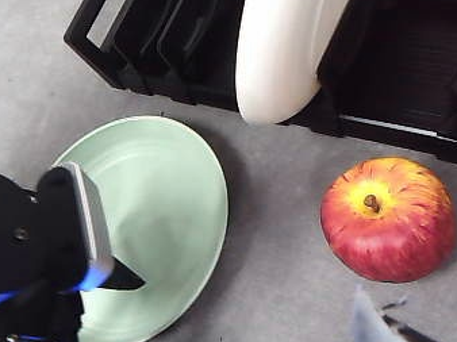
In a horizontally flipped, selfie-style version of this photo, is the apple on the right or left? Left
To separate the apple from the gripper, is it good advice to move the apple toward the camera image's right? Yes
